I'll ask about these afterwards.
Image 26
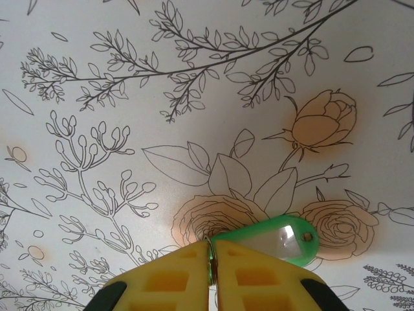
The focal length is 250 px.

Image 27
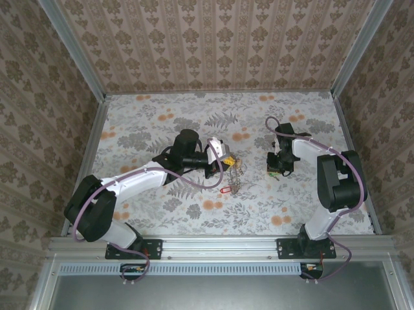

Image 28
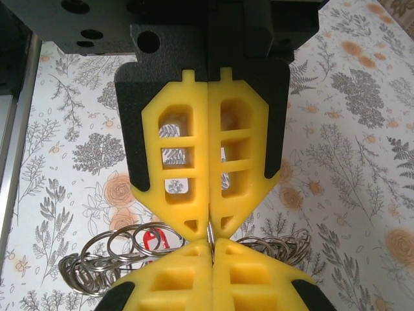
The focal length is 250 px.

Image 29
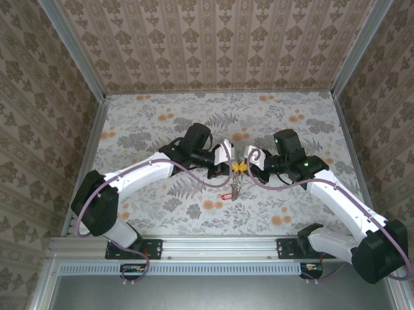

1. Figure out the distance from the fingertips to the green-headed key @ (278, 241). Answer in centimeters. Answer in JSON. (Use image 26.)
{"result_cm": 2.4}
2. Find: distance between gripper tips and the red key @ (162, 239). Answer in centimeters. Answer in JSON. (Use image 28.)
{"result_cm": 19.1}
